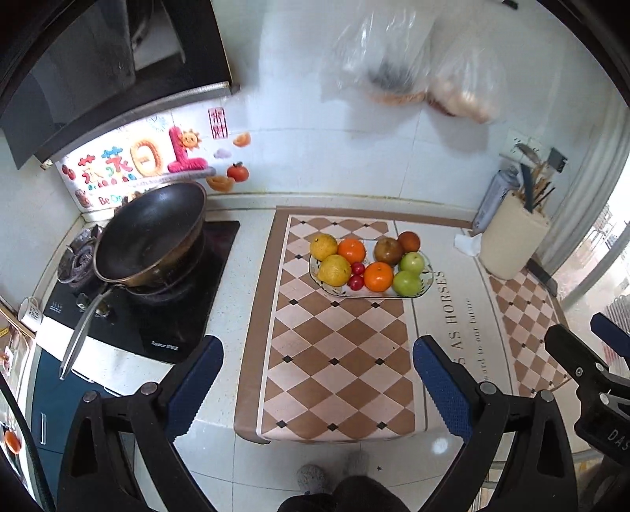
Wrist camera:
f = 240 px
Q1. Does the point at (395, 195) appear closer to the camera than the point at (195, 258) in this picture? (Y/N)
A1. N

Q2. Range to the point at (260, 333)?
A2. 442 mm

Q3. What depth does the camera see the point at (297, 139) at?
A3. 518 mm

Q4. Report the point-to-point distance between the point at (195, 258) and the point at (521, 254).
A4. 781 mm

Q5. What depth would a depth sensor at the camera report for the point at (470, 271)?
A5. 543 mm

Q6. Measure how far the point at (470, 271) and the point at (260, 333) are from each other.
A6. 534 mm

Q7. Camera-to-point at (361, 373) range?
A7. 398 mm

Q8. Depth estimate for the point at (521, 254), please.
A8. 448 mm

